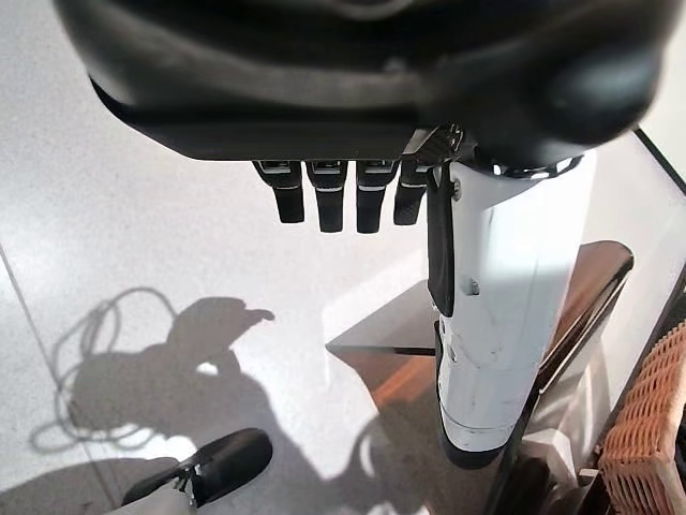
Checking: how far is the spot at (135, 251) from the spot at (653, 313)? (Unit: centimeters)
Straight-line distance, the spot at (135, 251) to the spot at (653, 313): 149.7cm.
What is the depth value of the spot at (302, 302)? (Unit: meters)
From the viewpoint of this photo, the spot at (302, 302) is 0.596m away.
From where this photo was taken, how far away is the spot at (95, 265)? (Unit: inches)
Seen from the camera, the spot at (95, 265) lies at a depth of 19.2in.
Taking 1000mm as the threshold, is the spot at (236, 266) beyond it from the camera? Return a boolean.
false
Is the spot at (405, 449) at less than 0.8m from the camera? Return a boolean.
true
